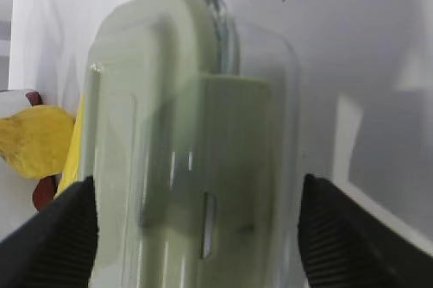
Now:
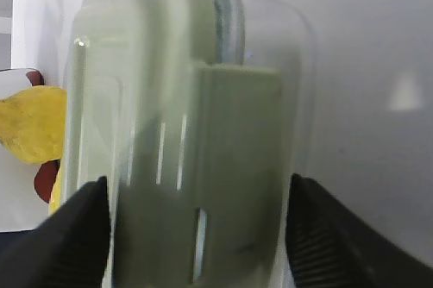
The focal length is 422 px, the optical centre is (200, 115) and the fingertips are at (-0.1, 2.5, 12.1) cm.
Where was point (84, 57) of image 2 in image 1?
[99, 81]
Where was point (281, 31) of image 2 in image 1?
[268, 55]
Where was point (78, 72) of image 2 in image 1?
[94, 94]
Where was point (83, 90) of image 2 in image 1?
[98, 108]
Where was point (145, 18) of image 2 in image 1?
[157, 44]
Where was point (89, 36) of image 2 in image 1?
[103, 63]
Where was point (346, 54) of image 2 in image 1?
[320, 74]
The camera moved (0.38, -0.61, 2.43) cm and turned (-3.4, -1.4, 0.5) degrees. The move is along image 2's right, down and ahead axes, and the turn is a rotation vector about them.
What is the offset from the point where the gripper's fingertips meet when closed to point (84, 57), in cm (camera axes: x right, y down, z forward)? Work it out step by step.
Same point in image 1: (99, 81)
Lens distortion: small
Without the rotation = (99, 81) rotated by (3.4, 1.4, -0.5) degrees = (109, 57)
Parallax in x = 109 − 84 = 25 px
Pixels from centre = 109 − 200 = -91 px
Depth = (focal length × move right − pixels from centre × move ahead) ÷ parallax = (422 × 0.38 − (-91) × 2.43) ÷ 25 = (160.36 − (-221.13)) ÷ 25 = 381.49 ÷ 25 = 15.3 cm
Right of the camera = (x − centre x) × depth ÷ focal length = (84 − 200) × 15.3 ÷ 422 = -4.2 cm
Down from the camera = (y − centre y) × depth ÷ focal length = (57 − 115) × 15.3 ÷ 422 = -2.1 cm
Offset = (right, down, depth) − fingertips = (-4.2, -2.1, 15.3) − (-0.1, 2.5, 12.1) = (-4.1, -4.6, 3.2) cm
Between the fingers? no
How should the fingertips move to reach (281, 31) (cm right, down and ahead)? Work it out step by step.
Same point in image 1: (268, 55)
Lens distortion: small
Without the rotation = (268, 55) rotated by (3.4, 1.4, -0.5) degrees = (279, 28)
Parallax in y = 28 − 31 = -3 px, too small to triangulate
Depth ≈ 14.8 cm
Right of the camera = (x − centre x) × depth ÷ focal length = (281 − 200) × 14.8 ÷ 422 = 2.8 cm
Down from the camera = (y − centre y) × depth ÷ focal length = (31 − 115) × 14.8 ÷ 422 = -2.9 cm
Offset = (right, down, depth) − fingertips = (2.8, -2.9, 14.8) − (-0.1, 2.5, 12.1) = (2.9, -5.4, 2.7) cm
Between the fingers? no
